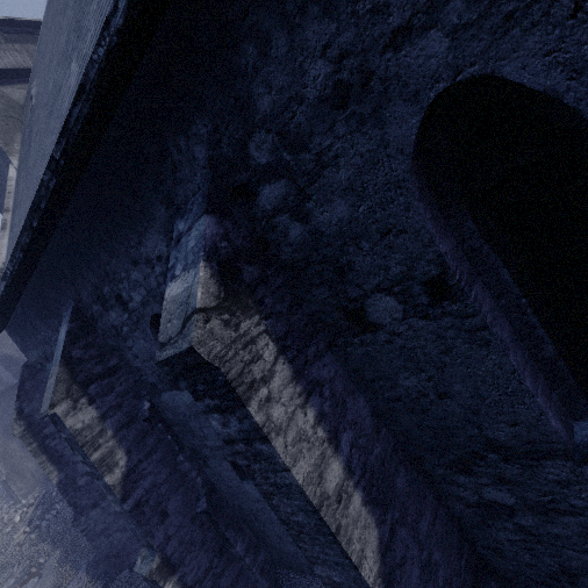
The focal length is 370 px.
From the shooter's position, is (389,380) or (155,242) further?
(155,242)

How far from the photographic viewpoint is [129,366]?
6.28 m

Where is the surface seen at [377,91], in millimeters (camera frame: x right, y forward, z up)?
(516, 2247, 1269)

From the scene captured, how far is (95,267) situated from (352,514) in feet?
14.6

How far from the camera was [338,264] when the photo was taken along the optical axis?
306 cm

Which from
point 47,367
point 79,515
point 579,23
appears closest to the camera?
point 579,23

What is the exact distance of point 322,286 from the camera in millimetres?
3267

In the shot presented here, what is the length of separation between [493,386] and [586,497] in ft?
3.58

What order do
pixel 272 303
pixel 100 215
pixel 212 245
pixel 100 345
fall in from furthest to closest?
pixel 100 345 → pixel 100 215 → pixel 272 303 → pixel 212 245

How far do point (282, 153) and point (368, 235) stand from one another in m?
0.91

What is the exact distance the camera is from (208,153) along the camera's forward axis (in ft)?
10.4

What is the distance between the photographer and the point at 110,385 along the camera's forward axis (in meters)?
6.21

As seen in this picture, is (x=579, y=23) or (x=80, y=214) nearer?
(x=579, y=23)

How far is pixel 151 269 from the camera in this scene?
4501 millimetres

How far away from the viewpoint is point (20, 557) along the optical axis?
53.2ft

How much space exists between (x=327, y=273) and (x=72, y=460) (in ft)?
32.0

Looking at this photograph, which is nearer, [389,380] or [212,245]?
[212,245]

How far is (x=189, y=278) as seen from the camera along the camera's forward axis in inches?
119

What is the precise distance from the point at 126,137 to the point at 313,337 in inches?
107

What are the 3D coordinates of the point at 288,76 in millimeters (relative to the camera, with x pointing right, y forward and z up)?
(-37, 2463, 1514)

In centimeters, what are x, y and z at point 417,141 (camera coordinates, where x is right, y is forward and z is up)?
(80, 238, 100)

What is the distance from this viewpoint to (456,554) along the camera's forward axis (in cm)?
386

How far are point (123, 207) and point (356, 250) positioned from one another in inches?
112
